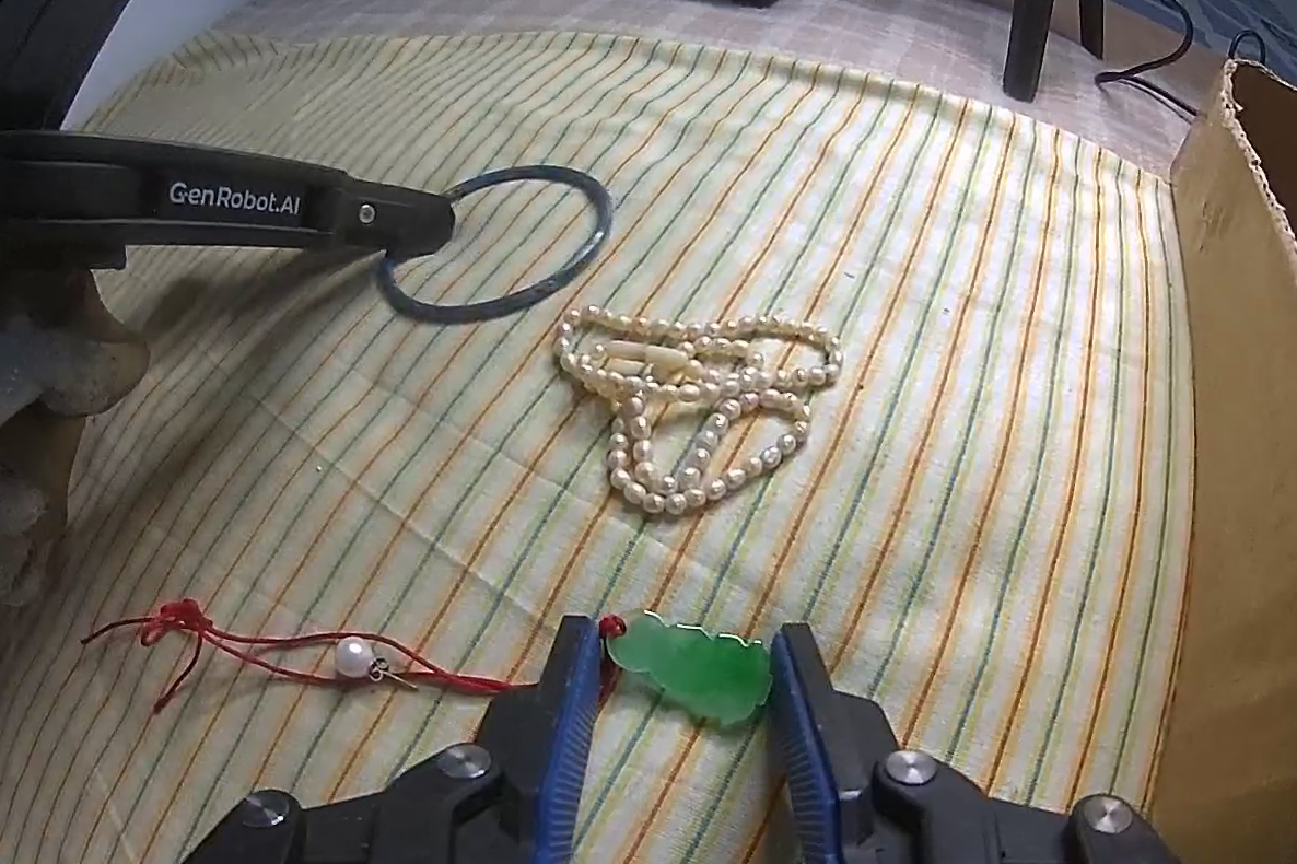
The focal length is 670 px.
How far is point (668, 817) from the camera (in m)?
0.108
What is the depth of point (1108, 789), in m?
0.102
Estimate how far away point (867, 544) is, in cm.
13.2
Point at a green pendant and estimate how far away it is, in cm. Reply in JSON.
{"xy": [721, 676], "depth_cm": 11.8}
